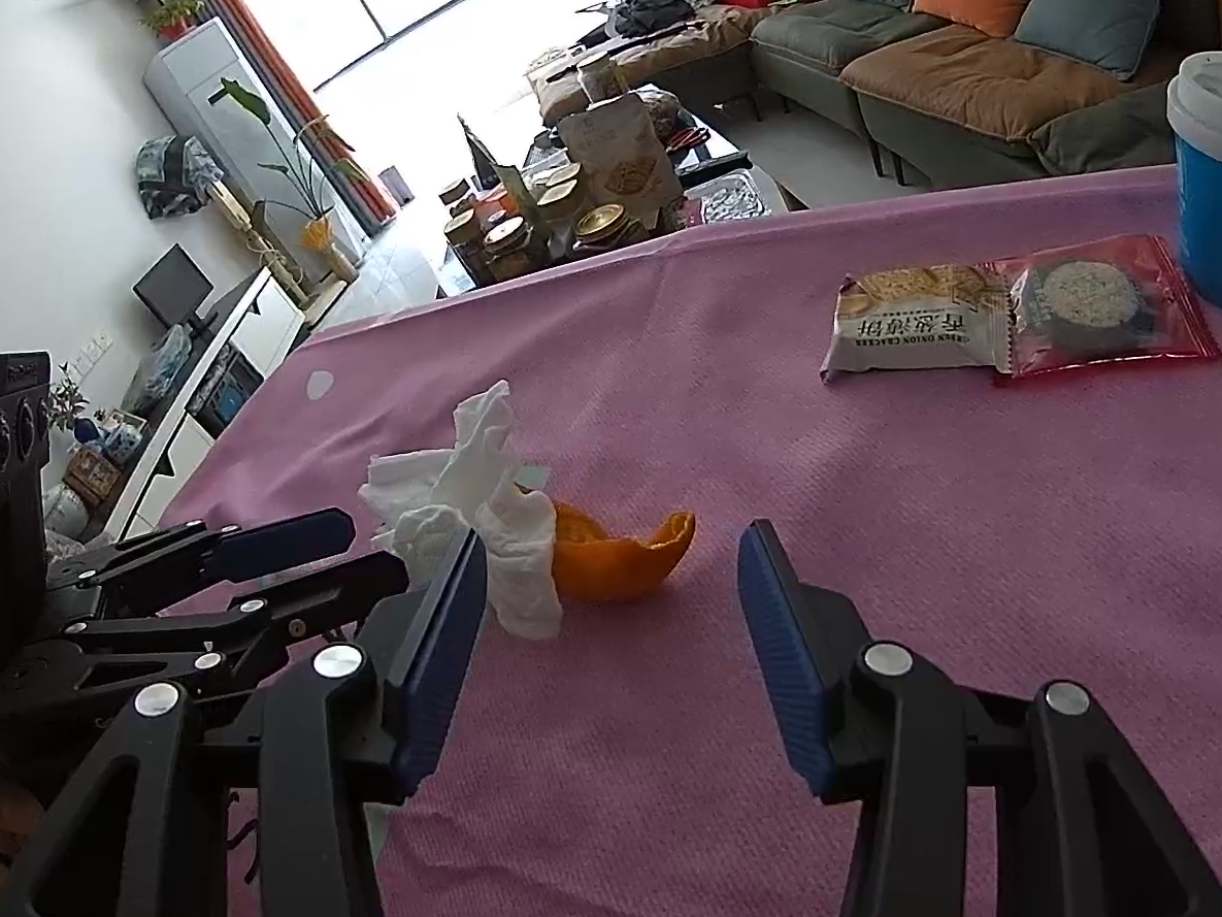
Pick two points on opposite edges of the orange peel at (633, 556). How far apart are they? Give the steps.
Actual size ≈ 3.4 cm
Endpoints: (551, 551), (681, 560)
Apparent size = √((681 − 551)² + (560 − 551)²) = 130 px
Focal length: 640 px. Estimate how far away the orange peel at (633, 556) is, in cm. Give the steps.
Distance from the camera = focal length × actual size / apparent size = 640 × 3.4 / 130 = 16.7 cm
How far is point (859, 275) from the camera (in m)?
0.222
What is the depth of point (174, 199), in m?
2.413
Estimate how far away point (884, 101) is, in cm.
118.4
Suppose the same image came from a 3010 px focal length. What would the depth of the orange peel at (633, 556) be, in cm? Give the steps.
Distance from the camera = focal length × actual size / apparent size = 3010 × 3.4 / 130 = 78.7 cm
